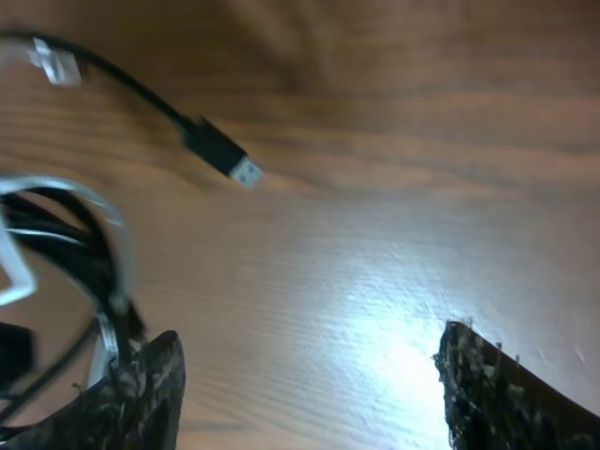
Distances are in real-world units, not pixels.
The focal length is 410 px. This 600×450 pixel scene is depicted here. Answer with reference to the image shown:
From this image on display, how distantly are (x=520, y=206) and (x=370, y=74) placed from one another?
100 millimetres

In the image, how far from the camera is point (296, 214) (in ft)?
0.814

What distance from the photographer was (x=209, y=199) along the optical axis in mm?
274

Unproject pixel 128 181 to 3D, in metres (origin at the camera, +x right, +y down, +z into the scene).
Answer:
(-0.128, -0.032, 0.303)

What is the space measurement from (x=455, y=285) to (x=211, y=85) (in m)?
0.187

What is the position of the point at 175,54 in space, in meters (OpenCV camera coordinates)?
(-0.080, -0.110, 0.260)

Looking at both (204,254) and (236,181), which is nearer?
(236,181)

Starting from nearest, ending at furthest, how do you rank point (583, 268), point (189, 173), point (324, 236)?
1. point (583, 268)
2. point (324, 236)
3. point (189, 173)

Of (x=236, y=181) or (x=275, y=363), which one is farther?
(x=275, y=363)

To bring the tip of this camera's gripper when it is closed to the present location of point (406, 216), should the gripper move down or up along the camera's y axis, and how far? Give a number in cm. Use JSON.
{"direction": "up", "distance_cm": 3.9}

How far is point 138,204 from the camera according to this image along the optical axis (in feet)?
0.996

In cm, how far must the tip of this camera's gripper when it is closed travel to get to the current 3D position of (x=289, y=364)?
19.2

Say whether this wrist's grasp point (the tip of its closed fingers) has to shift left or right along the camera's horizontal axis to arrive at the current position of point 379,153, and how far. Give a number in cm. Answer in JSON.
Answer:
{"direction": "right", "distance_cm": 4.2}

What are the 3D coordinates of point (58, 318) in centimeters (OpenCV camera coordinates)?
(-22.8, 8.8, 38.1)

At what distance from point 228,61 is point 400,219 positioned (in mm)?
139

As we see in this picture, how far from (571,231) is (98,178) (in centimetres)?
31.5

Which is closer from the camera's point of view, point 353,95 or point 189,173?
point 353,95

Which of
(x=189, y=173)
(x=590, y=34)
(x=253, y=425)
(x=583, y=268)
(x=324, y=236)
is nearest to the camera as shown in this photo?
(x=590, y=34)

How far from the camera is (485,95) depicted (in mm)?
191

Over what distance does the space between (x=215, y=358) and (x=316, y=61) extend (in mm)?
220

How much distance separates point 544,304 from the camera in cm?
20.0

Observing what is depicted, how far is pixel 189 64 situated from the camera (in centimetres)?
25.7

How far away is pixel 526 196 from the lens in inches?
7.60

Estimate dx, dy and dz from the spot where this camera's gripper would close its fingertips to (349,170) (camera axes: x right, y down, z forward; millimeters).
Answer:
(27, -65, 133)

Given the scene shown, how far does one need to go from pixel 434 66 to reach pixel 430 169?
1.98 inches

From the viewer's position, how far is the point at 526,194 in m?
0.193

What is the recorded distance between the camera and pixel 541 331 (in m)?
0.204
